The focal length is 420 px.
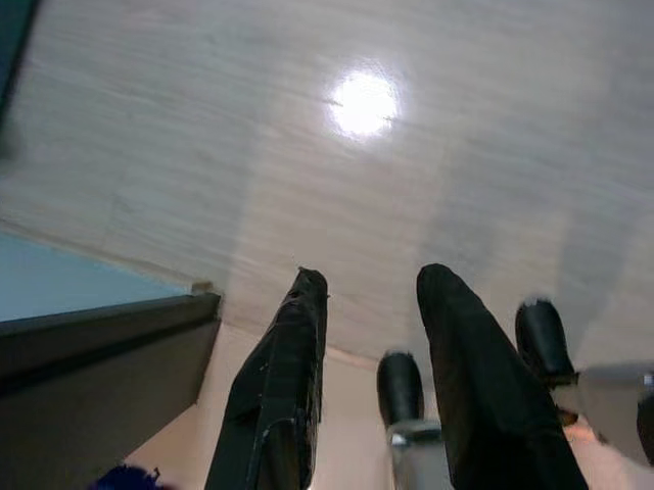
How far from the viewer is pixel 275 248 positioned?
0.650 m

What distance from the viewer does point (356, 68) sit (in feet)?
2.118

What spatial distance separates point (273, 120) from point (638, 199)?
56.0 centimetres

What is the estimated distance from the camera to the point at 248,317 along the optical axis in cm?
65.2

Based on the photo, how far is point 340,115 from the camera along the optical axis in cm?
64.5

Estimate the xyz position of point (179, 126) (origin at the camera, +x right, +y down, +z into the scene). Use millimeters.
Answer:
(-241, -187, 666)

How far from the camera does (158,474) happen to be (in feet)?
2.089

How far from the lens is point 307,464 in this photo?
6.5cm

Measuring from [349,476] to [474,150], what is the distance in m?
0.529

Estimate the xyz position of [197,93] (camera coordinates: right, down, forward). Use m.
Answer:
(-0.211, -0.239, 0.665)

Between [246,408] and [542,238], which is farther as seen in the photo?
[542,238]

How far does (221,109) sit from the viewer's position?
66.0 centimetres

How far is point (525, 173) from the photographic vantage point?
24.49 inches

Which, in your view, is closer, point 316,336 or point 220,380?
point 316,336

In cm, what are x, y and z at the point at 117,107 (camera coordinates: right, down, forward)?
(-35.2, -22.4, 68.8)

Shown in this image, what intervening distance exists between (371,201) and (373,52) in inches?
9.14

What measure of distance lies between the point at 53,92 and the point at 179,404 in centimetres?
57.8

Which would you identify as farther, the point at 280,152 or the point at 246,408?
the point at 280,152

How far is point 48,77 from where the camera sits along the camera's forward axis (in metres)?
0.730

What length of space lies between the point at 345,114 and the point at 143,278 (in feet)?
1.288

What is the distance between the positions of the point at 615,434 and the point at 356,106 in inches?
20.43
